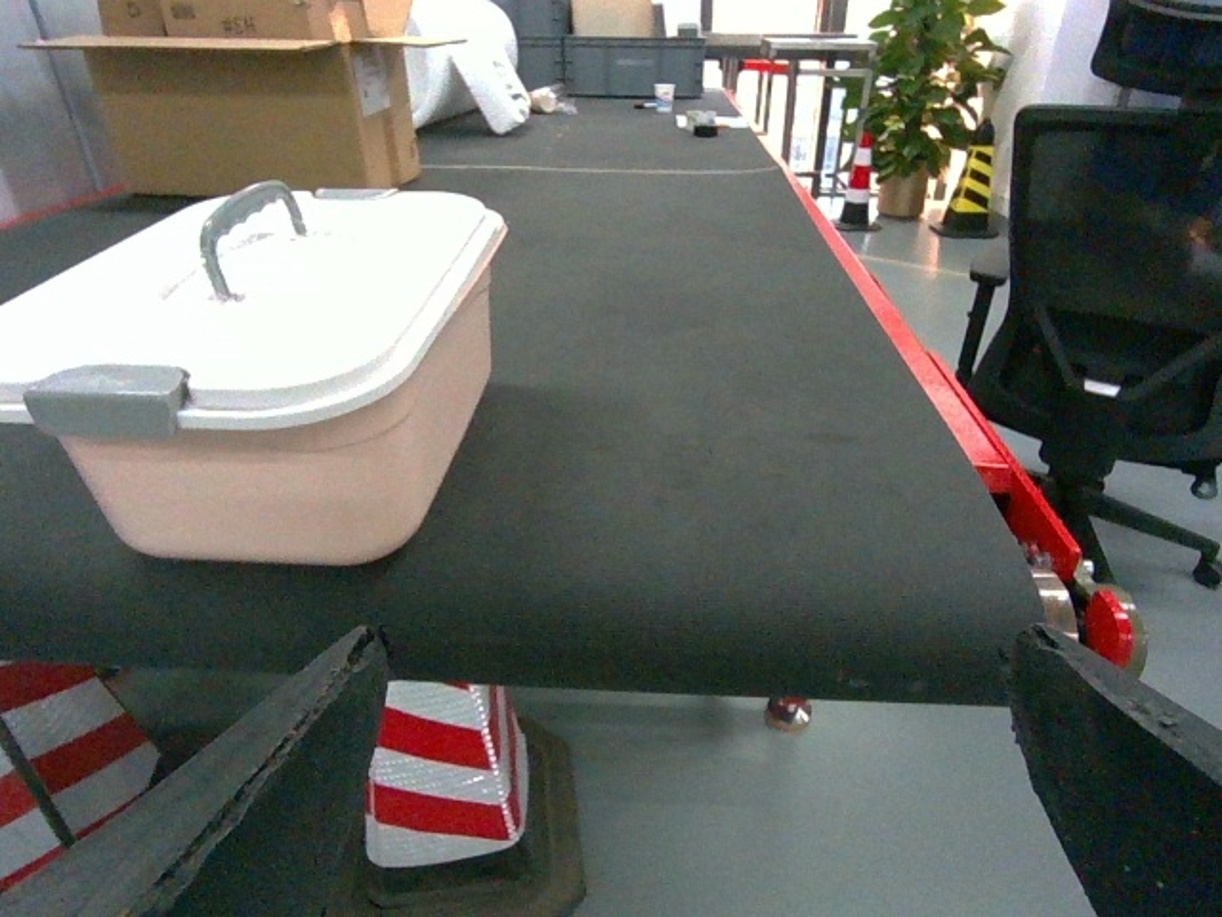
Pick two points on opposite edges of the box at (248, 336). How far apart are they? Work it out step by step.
Real size ≈ 22.6 cm
Opposite edges: (236, 559), (257, 185)
Size in pixels = √((257 - 236)² + (559 - 185)²) = 375 px
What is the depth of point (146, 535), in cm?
45.3
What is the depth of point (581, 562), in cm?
48.4
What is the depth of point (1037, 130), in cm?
125.5
